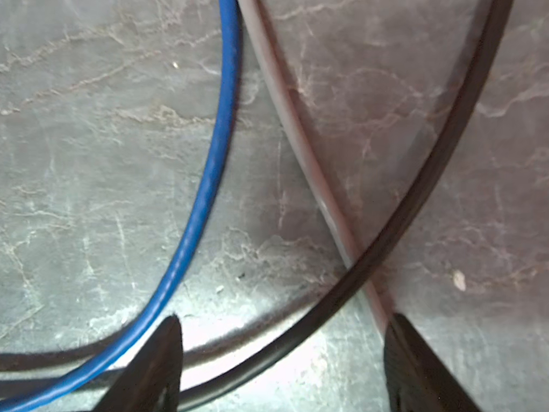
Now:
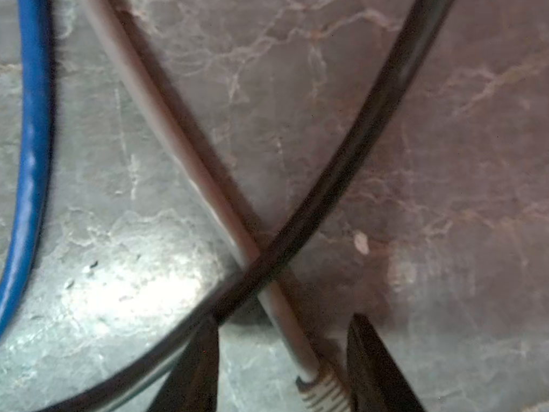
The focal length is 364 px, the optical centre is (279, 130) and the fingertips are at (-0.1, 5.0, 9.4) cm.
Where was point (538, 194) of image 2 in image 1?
out of view
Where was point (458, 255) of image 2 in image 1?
[543, 300]
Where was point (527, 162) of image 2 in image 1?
out of view
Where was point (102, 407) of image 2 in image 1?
[216, 391]
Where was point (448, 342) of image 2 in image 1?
[534, 381]
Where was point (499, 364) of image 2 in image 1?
out of view
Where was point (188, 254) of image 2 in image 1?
[317, 275]
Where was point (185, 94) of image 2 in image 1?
[329, 150]
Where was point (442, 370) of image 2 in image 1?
[529, 408]
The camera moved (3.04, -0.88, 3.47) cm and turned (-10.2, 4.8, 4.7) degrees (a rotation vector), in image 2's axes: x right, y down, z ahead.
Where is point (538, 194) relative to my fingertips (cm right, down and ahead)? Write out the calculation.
Same point in image 1: out of view, so can't triangulate
Estimated depth ~ 9.4 cm
Right of the camera = (x - centre x) * depth / focal length = (538 - 279) * 9.4 / 364 = 6.7 cm
Down from the camera = (y - centre y) * depth / focal length = (194 - 130) * 9.4 / 364 = 1.7 cm
Offset = (right, down, depth) - fingertips = (6.7, 1.7, 9.4) - (-0.1, 5.0, 9.4) = (6.8, -3.3, 0.0) cm
Between the fingers? no
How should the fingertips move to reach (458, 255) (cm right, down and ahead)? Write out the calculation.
Same point in image 1: (543, 300)
Lens distortion: small, but non-square pixels can throw off triangulation
Estimated depth ~ 9.8 cm
Right of the camera ~ 4.9 cm
Down from the camera ~ 3.2 cm
Offset = (right, down, depth) - fingertips = (4.9, 3.2, 9.8) - (-0.1, 5.0, 9.4) = (5.0, -1.8, 0.4) cm
Between the fingers? maybe
